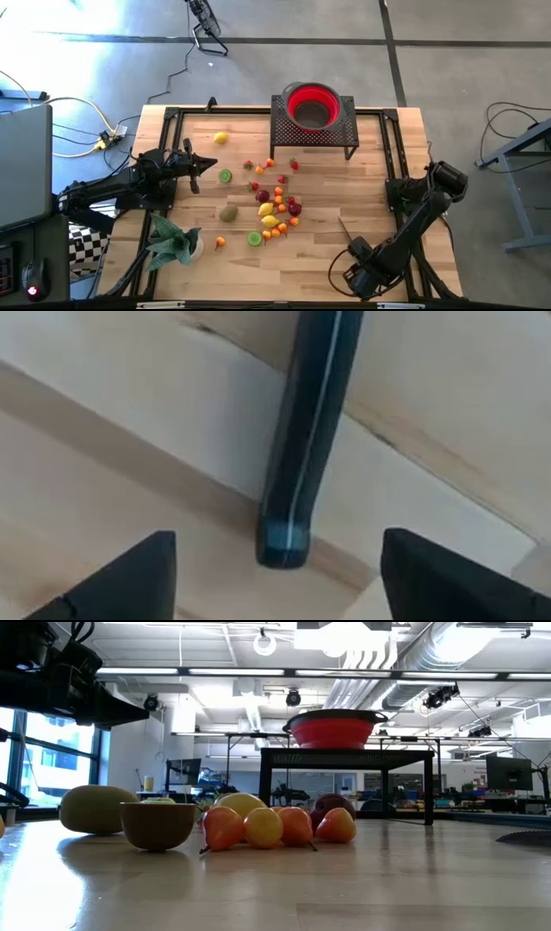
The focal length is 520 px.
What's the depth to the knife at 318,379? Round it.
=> about 5 inches
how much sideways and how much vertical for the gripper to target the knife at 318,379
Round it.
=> right: 0 inches, up: 1 inch
